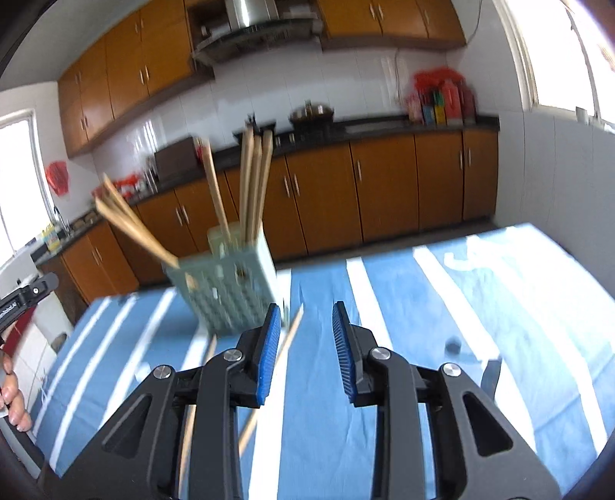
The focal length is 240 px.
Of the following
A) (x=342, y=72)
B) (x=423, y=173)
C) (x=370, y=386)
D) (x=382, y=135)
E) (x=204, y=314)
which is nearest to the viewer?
(x=370, y=386)

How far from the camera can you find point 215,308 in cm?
29.6

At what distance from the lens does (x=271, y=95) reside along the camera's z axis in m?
1.540

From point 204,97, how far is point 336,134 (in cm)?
114.1

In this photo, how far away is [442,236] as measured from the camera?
59.22 inches

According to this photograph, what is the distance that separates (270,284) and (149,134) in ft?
7.209

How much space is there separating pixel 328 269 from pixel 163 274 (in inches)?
67.69

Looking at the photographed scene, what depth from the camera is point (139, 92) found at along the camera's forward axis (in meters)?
1.113

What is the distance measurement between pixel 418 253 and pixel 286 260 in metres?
1.281

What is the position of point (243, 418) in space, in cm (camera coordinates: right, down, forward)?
(-7.2, 18.8, 21.0)

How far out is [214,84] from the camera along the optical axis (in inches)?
57.41

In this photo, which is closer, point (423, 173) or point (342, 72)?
point (423, 173)

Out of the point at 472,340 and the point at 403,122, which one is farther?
the point at 403,122

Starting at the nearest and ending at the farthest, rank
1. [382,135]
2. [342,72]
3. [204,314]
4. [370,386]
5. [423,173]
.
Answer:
[370,386] < [204,314] < [382,135] < [423,173] < [342,72]

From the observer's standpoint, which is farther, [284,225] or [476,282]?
[284,225]

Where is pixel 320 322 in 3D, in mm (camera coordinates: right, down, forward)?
(19, 102, 324)

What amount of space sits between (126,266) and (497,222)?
3.058 m

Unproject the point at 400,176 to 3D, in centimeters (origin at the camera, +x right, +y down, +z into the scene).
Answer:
(56.8, -45.0, 133.0)

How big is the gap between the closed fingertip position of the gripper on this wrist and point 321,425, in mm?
156

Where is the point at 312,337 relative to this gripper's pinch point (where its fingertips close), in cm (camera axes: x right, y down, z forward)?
(0.6, 8.0, 17.3)

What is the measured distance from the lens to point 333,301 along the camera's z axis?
0.355m

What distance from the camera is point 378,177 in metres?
1.336

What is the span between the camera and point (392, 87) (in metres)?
1.495

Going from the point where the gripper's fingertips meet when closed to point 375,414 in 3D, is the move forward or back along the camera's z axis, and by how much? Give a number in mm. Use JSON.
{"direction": "forward", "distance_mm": 62}

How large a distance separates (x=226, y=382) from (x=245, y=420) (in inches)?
8.28

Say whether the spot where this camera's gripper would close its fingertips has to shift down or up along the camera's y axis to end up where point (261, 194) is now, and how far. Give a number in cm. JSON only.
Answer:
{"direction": "up", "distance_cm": 8.5}

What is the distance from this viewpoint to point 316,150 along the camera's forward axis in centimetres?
125.6
